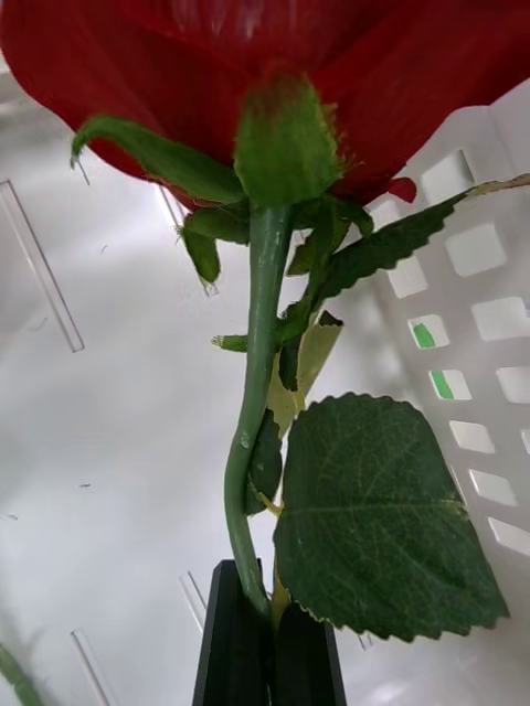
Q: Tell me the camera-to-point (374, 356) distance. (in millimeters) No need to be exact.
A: Point (374, 356) has a depth from the camera of 200 millimetres.
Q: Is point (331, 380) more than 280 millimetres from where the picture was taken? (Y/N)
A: N
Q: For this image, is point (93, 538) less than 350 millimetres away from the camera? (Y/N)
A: Y
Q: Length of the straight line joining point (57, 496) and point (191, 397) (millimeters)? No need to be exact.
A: Between point (57, 496) and point (191, 397), the distance is 65 millimetres.
